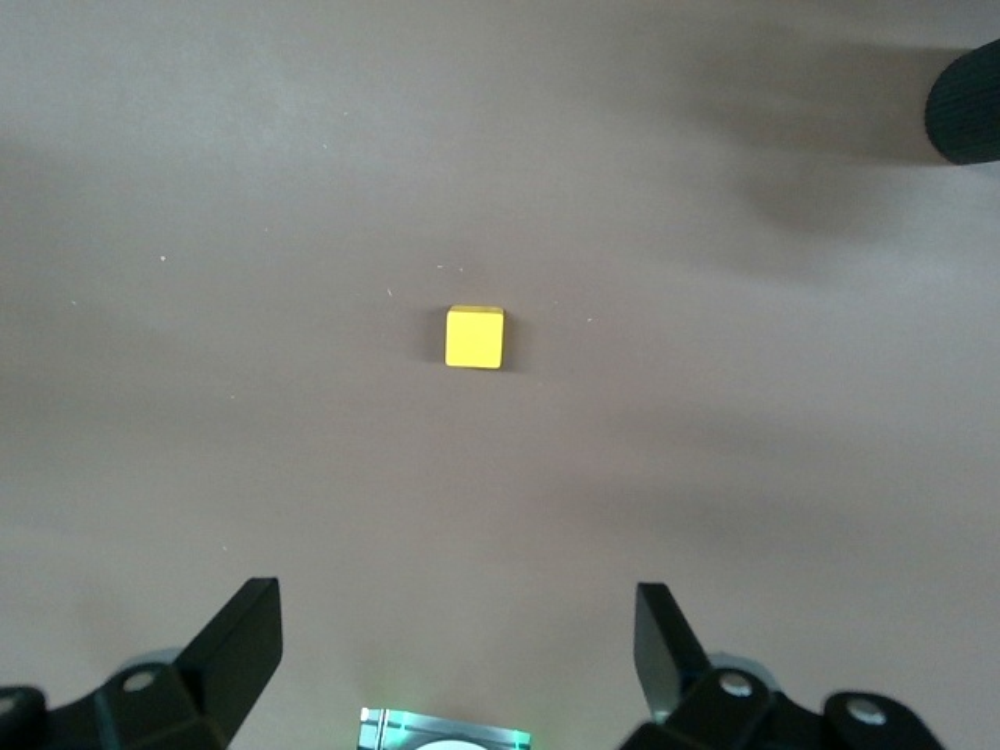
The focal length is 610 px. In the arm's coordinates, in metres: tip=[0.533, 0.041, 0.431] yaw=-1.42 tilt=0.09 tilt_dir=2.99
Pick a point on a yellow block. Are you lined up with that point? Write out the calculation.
Yellow block: pixel (474, 339)
Going straight down, the gripper lands at: (498, 358)
Offset right in the image ~ -0.022 m
Offset up in the image ~ 0.017 m
Image right, in the arm's axes = (cos(yaw), sin(yaw)) = (cos(-1.42), sin(-1.42)) = (0.150, -0.989)
Image up, in the arm's axes = (-sin(yaw), cos(yaw)) = (0.989, 0.150)
Move = offset right * image right + offset up * image up = -0.022 * (0.150, -0.989) + 0.017 * (0.989, 0.150) = (0.014, 0.024) m
Goal = tip + move = (0.533, 0.041) + (0.014, 0.024) = (0.547, 0.065) m
Distance to move = sqrt(0.014**2 + 0.024**2) = 0.028 m
Lined up (within 0.02 m)? 0.028 >= 0.02, so no
